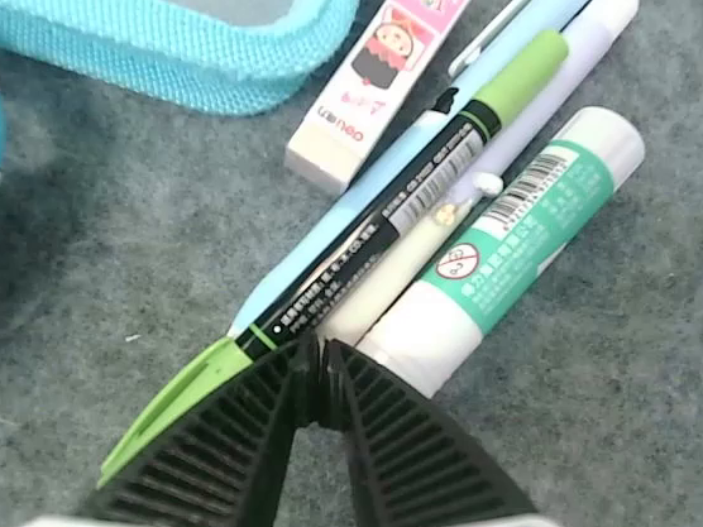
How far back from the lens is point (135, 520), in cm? 7.9
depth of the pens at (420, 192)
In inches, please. 4.8
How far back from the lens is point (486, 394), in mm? 136
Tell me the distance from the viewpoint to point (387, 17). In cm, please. 12.6
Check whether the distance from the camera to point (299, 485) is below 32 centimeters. yes
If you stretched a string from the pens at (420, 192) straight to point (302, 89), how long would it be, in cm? 4.0
